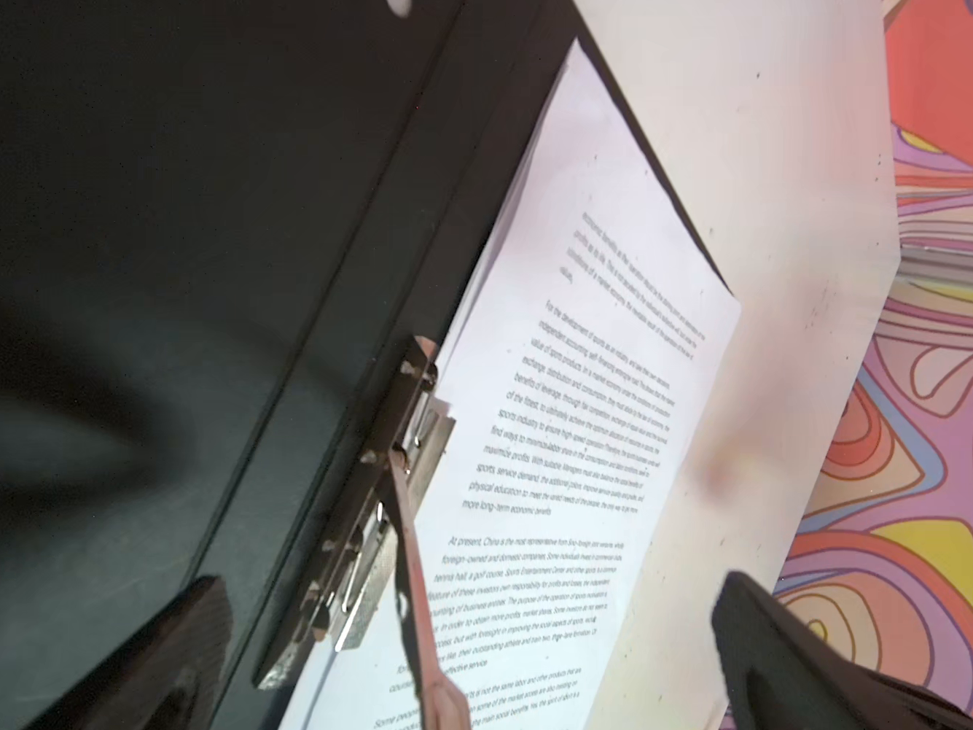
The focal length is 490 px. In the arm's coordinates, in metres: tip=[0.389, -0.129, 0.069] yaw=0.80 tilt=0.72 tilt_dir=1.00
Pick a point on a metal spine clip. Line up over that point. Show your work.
Metal spine clip: at (365, 543)
Where the gripper would land: (414, 569)
Gap right in the image ~ 0.009 m (measured parallel to the ground, though from here the point appears left of the landing spot)
Gap up in the image ~ -0.023 m (measured parallel to the ground, though from here the point appears above the landing spot)
Image right, in the arm's axes = (cos(yaw), sin(yaw)) = (cos(0.80), sin(0.80)) = (0.697, 0.717)
Image up, in the arm's axes = (-sin(yaw), cos(yaw)) = (-0.717, 0.697)
Move = gap right * image right + gap up * image up = 0.009 * (0.697, 0.717) + (-0.023) * (-0.717, 0.697) = (0.023, -0.010) m
Goal = tip + move = (0.389, -0.129) + (0.023, -0.010) = (0.412, -0.139) m
Distance to move = sqrt(0.023**2 + (-0.010)**2) = 0.025 m
Lined up before the move (within 0.02 m)? 0.025 >= 0.02, so no
